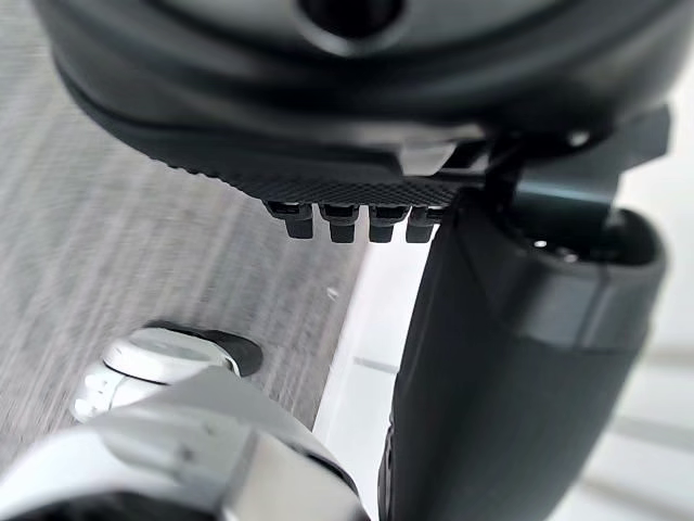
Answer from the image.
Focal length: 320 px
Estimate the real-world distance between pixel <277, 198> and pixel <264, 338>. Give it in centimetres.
55.3 cm.
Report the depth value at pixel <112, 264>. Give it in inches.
20.8 in.
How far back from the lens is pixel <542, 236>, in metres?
0.052 m.
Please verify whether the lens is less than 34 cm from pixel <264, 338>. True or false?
False.
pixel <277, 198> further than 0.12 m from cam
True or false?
False.
